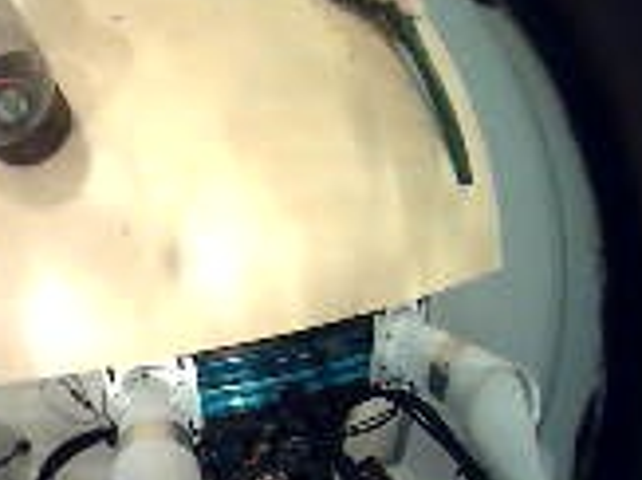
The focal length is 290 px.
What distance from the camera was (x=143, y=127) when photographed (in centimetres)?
32.5

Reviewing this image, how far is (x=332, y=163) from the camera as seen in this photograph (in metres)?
0.47

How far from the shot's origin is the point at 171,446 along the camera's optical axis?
22.6cm

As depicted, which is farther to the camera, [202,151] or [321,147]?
[321,147]

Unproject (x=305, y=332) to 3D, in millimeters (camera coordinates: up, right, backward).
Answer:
(-141, -18, -498)

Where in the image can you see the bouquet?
(415, 53)

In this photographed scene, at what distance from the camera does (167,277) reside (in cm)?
33.2

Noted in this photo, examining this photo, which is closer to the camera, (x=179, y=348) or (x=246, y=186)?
(x=179, y=348)

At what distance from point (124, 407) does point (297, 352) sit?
0.942 ft

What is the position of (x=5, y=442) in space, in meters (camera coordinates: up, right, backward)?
(-0.878, -1.159, -0.540)

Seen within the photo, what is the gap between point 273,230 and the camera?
41.2 cm

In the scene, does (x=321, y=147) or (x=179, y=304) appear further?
(x=321, y=147)

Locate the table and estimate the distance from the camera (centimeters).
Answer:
(198, 190), 35.8 centimeters

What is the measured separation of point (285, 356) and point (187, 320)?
19.4 cm

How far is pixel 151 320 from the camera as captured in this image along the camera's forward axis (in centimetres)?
31.9

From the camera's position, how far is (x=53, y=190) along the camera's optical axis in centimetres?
25.6

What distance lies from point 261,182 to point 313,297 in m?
0.17

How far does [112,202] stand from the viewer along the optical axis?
0.30 metres

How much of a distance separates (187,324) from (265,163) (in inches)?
9.13
